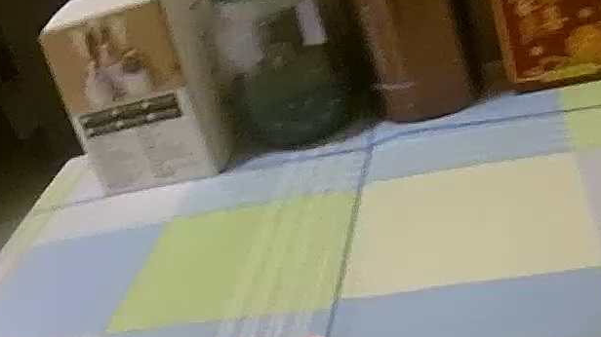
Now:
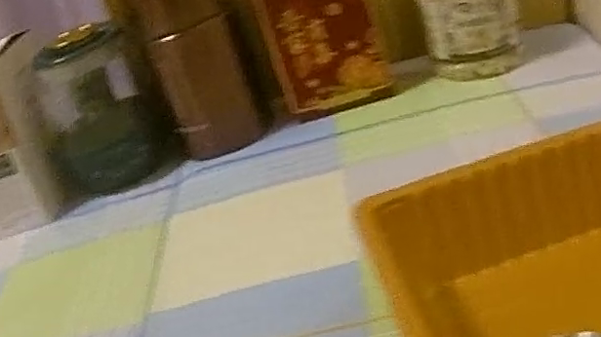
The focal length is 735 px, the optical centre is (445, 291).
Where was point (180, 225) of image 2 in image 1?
[377, 196]
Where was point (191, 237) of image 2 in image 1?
[391, 211]
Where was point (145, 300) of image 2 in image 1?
[335, 282]
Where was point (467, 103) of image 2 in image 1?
out of view
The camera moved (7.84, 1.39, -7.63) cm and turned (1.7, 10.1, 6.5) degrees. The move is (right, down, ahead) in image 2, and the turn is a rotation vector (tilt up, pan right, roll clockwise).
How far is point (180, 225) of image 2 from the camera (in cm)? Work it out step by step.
Match in image 1: (377, 196)
Lens distortion: too large to triangulate
Estimated depth ≈ 62.1 cm
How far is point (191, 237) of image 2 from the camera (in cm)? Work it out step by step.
Match in image 1: (391, 211)
Lens distortion: too large to triangulate
Estimated depth ≈ 60.0 cm
